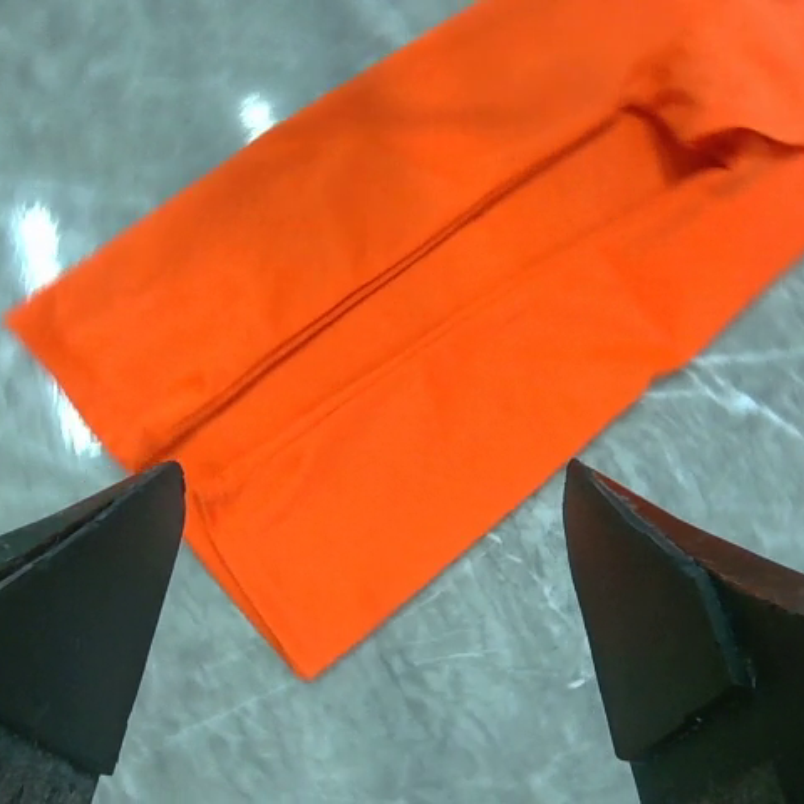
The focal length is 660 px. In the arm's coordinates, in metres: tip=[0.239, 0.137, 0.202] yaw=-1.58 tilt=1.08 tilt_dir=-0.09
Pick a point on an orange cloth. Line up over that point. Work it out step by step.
Orange cloth: pixel (374, 325)
Going straight down, the gripper lands at: (332, 506)
Error right in the picture ≈ 0.020 m
Error up in the picture ≈ 0.095 m
Picture right, in the arm's axes = (cos(yaw), sin(yaw)) = (cos(-1.58), sin(-1.58)) = (-0.009, -1.000)
Picture up, in the arm's axes = (-sin(yaw), cos(yaw)) = (1.000, -0.009)
Move = error right × picture right + error up × picture up = 0.020 × (-0.009, -1.000) + 0.095 × (1.000, -0.009) = (0.095, -0.021) m
Target = tip + move = (0.239, 0.137) + (0.095, -0.021) = (0.334, 0.116) m
Distance to move = √(0.095² + (-0.021)²) = 0.097 m
Lined up before moving (within 0.02 m)? 0.097 ≥ 0.02, so no
